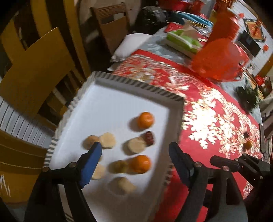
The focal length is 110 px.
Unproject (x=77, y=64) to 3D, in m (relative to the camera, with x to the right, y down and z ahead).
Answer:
(-0.394, -0.345, 0.574)

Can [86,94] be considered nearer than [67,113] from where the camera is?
No

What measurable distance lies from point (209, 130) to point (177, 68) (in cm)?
22.0

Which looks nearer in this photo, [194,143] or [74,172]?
[74,172]

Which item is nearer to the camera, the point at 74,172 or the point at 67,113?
the point at 74,172

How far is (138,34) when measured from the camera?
0.663 metres

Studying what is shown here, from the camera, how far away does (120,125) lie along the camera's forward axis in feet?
0.698

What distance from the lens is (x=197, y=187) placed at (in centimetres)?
4.7

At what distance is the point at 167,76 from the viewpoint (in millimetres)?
285

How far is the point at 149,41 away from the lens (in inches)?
15.38

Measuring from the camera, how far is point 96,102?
0.759 ft

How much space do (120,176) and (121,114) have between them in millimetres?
129

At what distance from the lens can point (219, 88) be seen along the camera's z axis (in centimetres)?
29.6

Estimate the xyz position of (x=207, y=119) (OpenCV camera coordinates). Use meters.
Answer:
(0.196, 0.012, 0.235)

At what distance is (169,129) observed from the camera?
0.213 meters

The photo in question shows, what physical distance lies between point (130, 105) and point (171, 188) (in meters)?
0.200

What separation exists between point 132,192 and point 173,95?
215 millimetres
